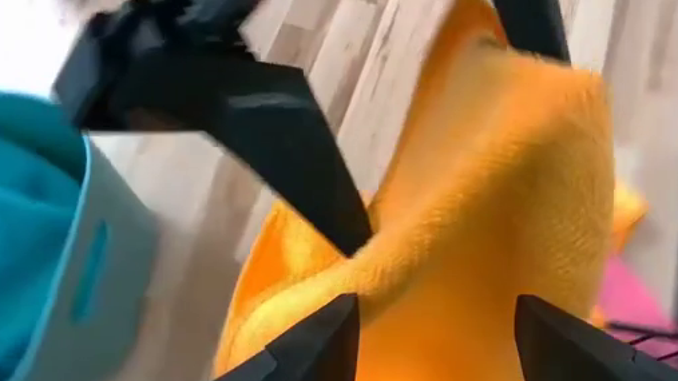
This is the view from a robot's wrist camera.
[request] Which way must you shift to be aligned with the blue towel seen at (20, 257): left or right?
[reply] left
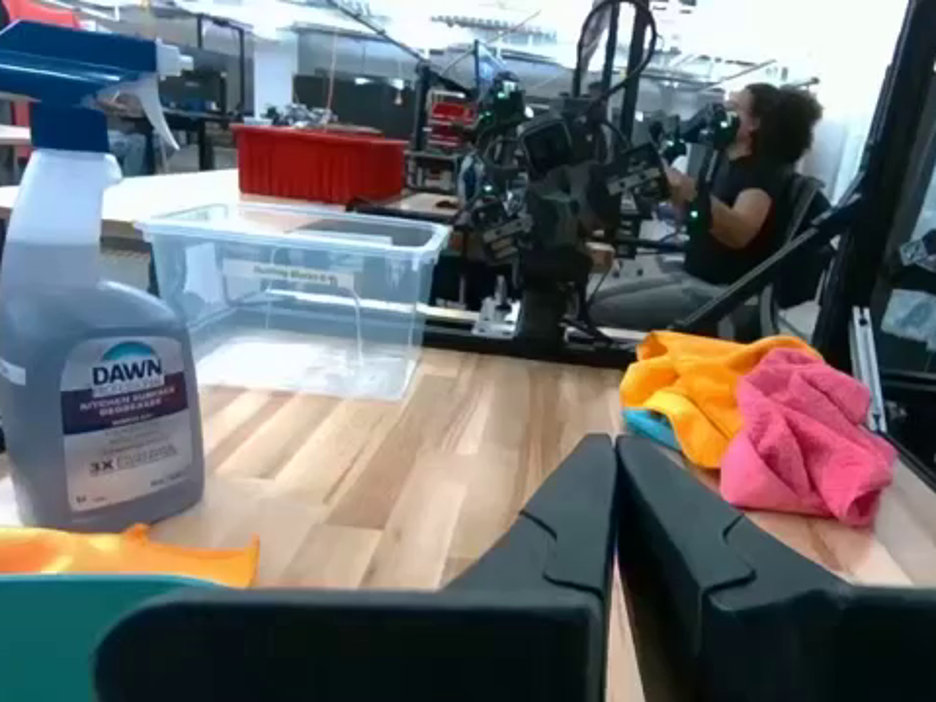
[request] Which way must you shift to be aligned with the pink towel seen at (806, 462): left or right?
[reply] right
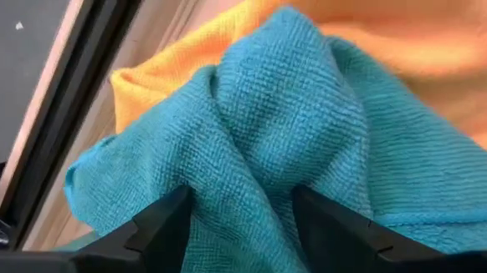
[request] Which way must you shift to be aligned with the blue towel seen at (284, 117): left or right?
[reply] right
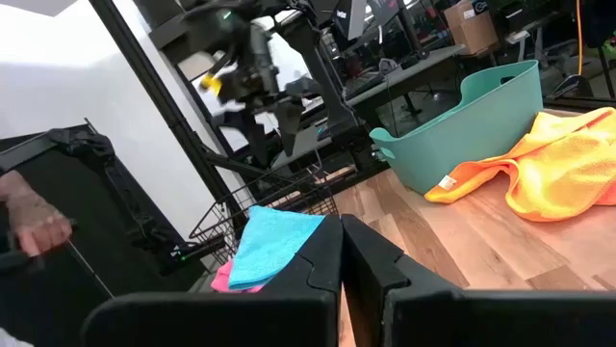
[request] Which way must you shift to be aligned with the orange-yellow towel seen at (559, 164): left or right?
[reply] right
